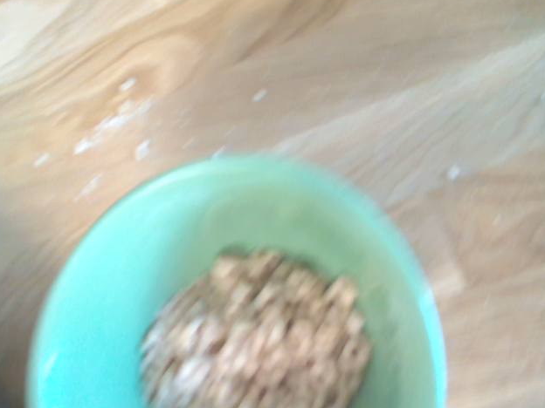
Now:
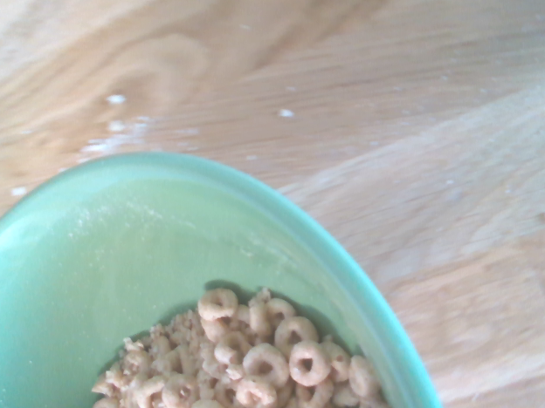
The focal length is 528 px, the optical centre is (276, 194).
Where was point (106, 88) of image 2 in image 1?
[120, 77]
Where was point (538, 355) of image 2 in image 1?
[441, 278]
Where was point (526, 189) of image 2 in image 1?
[434, 153]
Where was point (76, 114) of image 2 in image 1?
[95, 96]
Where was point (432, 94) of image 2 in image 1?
[368, 82]
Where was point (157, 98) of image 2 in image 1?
[160, 84]
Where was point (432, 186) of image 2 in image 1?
[366, 151]
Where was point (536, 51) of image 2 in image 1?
[444, 51]
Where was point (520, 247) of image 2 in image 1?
[430, 197]
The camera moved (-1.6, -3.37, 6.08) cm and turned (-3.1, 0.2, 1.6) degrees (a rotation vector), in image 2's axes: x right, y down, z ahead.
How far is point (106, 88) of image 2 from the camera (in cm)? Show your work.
In image 1: (120, 77)
Lens distortion: small
Corrected for the turn = (120, 77) rotated by (3.1, -0.2, -1.6) degrees = (112, 51)
Disparity in y = 51 - 88 = -37 px
Pixels from centre = 51 - 194 = -143 px
Depth = (focal length * move down - pixels from centre * move ahead) / disparity = (528 * (-3.37) - (-143) * 6.08) / (-37) = (-1779.36 - (-869.44)) / (-37) = -909.92 / (-37) = 24.6 cm
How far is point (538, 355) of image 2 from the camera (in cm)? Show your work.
In image 1: (441, 278)
Lens distortion: small
Corrected for the turn = (441, 278) rotated by (3.1, -0.2, -1.6) degrees = (440, 244)
Disparity in y = 244 - 355 = -111 px
Pixels from centre = 244 - 194 = 50 px
Depth = (focal length * move down - pixels from centre * move ahead) / disparity = (528 * (-3.37) - 50 * 6.08) / (-111) = (-1779.36 - 304) / (-111) = -2083.36 / (-111) = 18.8 cm
